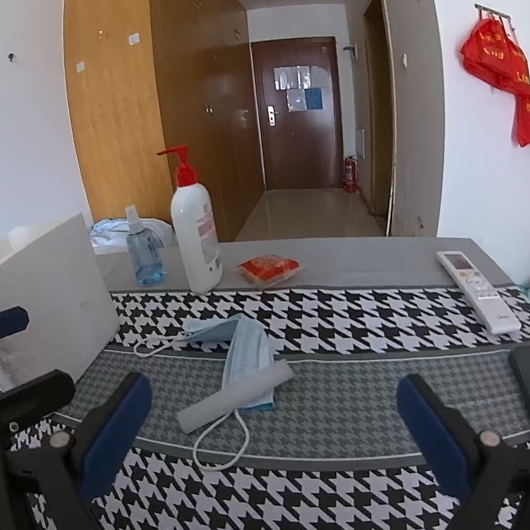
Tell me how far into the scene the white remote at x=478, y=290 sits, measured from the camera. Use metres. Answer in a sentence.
Measured from the camera, the white remote at x=478, y=290 is 0.316 m away.
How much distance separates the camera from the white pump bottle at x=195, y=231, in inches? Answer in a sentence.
The white pump bottle at x=195, y=231 is at a depth of 14.3 in.
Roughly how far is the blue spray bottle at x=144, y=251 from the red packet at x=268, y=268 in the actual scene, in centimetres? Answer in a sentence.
A string stretched from the blue spray bottle at x=144, y=251 to the red packet at x=268, y=268 would measure 19.3 cm.
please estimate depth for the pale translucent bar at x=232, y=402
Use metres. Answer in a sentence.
The distance from the camera to the pale translucent bar at x=232, y=402 is 0.237 m.
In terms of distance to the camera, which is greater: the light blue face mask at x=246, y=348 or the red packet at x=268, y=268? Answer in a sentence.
In terms of distance to the camera, between the light blue face mask at x=246, y=348 and the red packet at x=268, y=268 the larger belongs to the red packet.
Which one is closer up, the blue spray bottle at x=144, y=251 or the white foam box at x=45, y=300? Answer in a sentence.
Of the blue spray bottle at x=144, y=251 and the white foam box at x=45, y=300, the shallower in depth is the white foam box.
